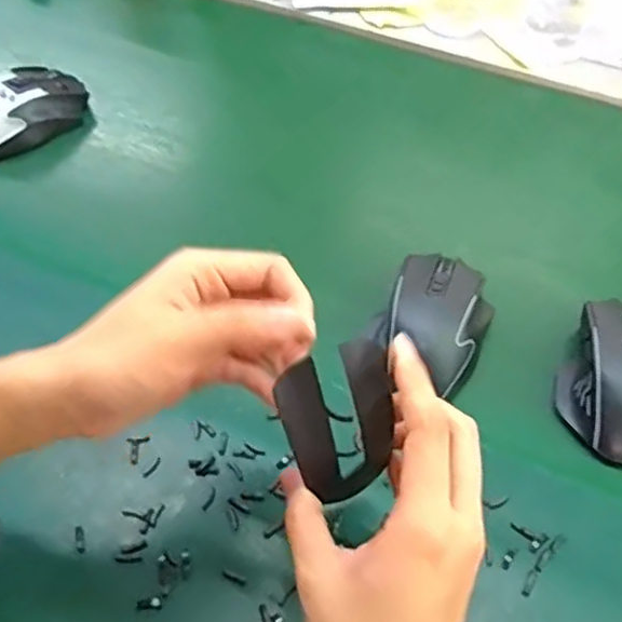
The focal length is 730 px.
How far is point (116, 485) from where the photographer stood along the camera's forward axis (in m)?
0.423

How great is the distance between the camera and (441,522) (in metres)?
0.282

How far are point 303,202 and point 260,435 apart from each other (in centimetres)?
34.6

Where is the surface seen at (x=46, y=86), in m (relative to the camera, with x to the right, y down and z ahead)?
(-0.225, -0.191, 0.622)

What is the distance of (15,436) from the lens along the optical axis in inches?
12.76

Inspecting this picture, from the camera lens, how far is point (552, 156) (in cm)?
75.4

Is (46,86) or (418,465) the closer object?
(418,465)

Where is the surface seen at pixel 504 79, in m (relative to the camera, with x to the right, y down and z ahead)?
(0.200, -0.239, 0.738)

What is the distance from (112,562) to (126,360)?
15.1 cm

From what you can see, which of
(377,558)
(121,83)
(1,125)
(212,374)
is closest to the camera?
(377,558)

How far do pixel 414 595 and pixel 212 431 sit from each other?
0.643 ft

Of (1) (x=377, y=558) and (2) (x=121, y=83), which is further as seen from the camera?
(2) (x=121, y=83)

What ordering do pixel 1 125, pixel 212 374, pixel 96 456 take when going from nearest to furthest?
pixel 212 374 < pixel 96 456 < pixel 1 125

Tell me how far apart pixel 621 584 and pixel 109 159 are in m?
0.498

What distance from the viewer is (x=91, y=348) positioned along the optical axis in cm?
30.9

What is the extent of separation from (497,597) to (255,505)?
0.457ft

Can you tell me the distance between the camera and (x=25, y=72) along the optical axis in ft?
2.057

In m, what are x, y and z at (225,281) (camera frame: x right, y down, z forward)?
(-0.038, -0.013, 0.323)

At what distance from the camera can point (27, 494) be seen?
1.357 ft

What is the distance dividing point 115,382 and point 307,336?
0.084 meters

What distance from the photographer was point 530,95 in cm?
74.0

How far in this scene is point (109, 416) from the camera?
1.045ft

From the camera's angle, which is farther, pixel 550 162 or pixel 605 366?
pixel 550 162
